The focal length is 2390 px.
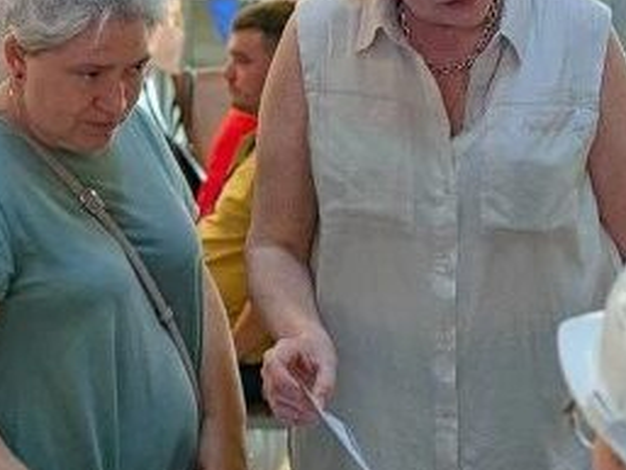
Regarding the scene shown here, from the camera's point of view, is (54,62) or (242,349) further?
(242,349)

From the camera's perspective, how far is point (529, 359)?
2765 mm

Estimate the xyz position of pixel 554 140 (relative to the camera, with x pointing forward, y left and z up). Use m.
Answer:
(2.74, -0.27, 0.11)

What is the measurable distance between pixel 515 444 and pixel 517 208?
0.28 m

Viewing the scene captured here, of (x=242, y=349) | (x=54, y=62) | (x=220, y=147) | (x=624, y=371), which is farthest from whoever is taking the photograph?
(x=220, y=147)

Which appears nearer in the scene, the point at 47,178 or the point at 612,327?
the point at 612,327

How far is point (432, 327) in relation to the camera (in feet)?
9.02

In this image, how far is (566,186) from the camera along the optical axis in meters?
2.75

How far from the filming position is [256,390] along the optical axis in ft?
16.4

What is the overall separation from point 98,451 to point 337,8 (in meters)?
0.61

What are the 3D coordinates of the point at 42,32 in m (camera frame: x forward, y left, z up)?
(2.53, 0.29, 0.21)

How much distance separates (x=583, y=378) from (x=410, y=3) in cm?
123

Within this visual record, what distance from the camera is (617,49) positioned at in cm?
282

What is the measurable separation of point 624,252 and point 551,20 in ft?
0.95

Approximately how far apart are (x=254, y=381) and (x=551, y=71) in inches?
92.2

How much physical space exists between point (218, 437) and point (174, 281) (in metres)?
0.19

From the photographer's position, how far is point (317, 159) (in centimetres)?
281

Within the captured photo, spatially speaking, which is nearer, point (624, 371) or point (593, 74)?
point (624, 371)

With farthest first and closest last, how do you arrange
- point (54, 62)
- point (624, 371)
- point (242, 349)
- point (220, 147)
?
point (220, 147)
point (242, 349)
point (54, 62)
point (624, 371)

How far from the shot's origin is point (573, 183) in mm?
2757

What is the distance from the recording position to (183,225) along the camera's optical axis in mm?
2749

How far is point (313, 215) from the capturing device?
9.37ft

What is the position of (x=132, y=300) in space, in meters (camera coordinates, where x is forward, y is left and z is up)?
(2.62, 0.20, -0.07)
